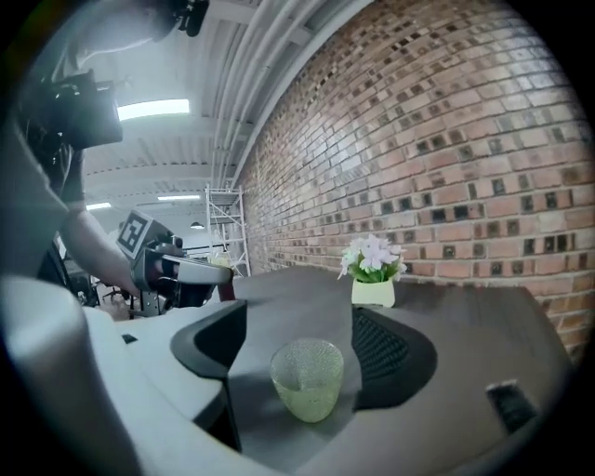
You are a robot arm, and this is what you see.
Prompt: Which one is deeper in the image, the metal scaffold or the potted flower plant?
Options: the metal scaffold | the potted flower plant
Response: the metal scaffold

